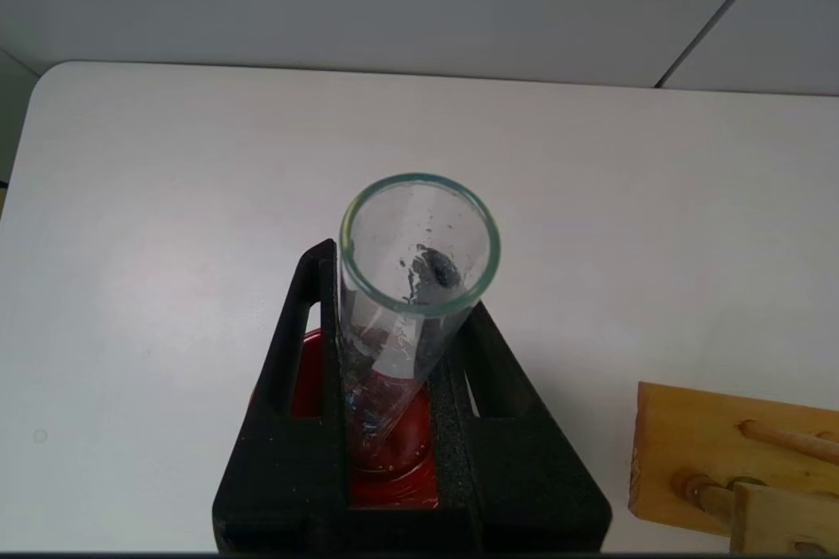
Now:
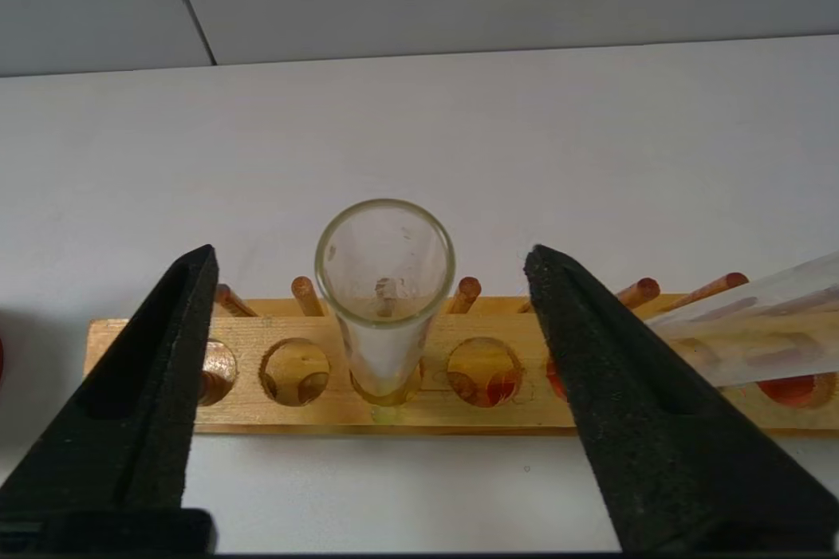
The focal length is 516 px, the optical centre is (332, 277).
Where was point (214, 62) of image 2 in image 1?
[659, 85]
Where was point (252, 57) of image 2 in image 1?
[713, 84]
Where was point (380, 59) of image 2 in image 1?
out of view
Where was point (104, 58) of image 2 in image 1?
[529, 68]
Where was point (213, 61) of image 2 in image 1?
[658, 84]
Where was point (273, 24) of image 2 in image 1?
[788, 59]
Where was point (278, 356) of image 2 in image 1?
out of view
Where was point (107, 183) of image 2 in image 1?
[528, 220]
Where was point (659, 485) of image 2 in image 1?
on the gripper
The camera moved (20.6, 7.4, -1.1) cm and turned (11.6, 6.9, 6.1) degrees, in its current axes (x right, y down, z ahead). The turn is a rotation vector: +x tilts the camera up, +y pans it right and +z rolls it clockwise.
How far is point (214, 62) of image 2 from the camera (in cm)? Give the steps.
Match in image 1: (659, 85)
Lens distortion: small
With the camera's turn undone = (659, 85) rotated by (-11.6, -6.9, -6.1) degrees = (549, 179)
Disparity in x = 549 - 214 = 335 px
Pixels from centre = 549 - 332 = 217 px
Depth = (focal length · move right - pixels from centre · move ahead) / disparity = (516 · 20.6 - 217 · (-1.1)) / 335 = (10629.6 - (-238.7)) / 335 = 10868.3 / 335 = 32.4 cm
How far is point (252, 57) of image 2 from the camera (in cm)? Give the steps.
Match in image 1: (713, 84)
Lens distortion: small
With the camera's turn undone = (713, 84) rotated by (-11.6, -6.9, -6.1) degrees = (593, 175)
Disparity in x = 593 - 252 = 341 px
Pixels from centre = 593 - 332 = 261 px
Depth = (focal length · move right - pixels from centre · move ahead) / disparity = (516 · 20.6 - 261 · (-1.1)) / 341 = (10629.6 - (-287.1)) / 341 = 10916.7 / 341 = 32.0 cm
